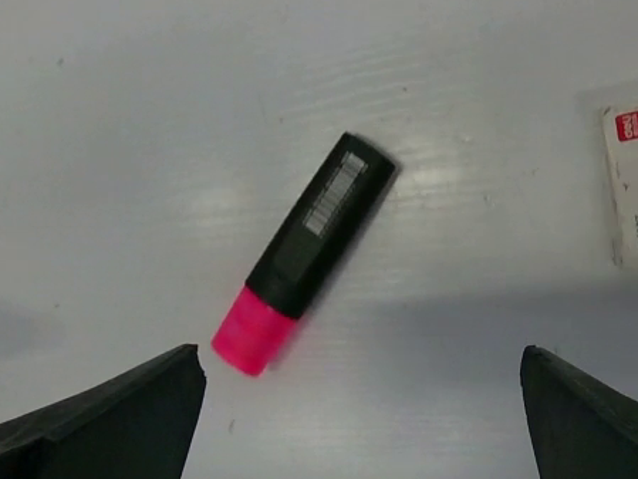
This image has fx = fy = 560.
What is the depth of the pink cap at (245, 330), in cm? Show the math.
Actual size ≈ 2.5 cm
Edges: (226, 318), (278, 351)
Apparent size = √((278 - 226)² + (351 - 318)²) = 62 px
Depth = focal length · actual size / apparent size = 560 · 2.5 / 62 = 22.6 cm
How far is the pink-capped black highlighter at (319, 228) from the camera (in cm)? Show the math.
Actual size ≈ 10.4 cm
Edges: (230, 364), (373, 148)
Apparent size = √((373 - 230)² + (364 - 148)²) = 259 px
Depth = focal length · actual size / apparent size = 560 · 10.4 / 259 = 22.5 cm
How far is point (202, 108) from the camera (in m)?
0.231
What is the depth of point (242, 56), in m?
0.223
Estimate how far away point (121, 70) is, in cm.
23.9
